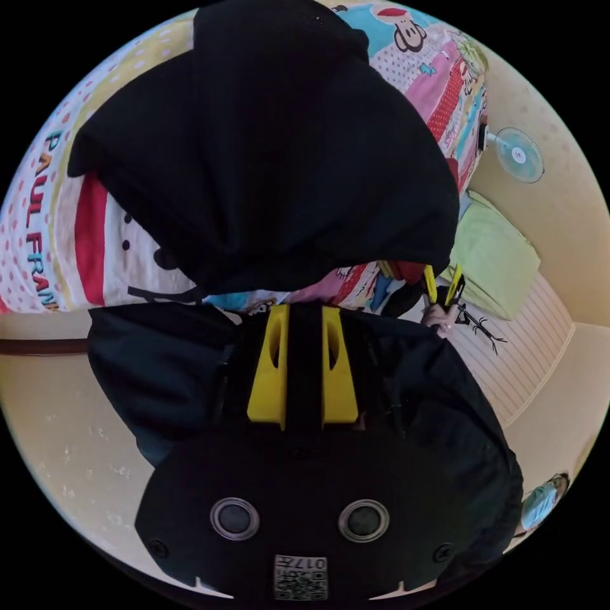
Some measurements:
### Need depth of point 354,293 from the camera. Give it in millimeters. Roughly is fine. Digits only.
460

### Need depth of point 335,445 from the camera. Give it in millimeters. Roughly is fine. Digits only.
47

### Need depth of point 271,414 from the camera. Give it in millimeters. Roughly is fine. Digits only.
61

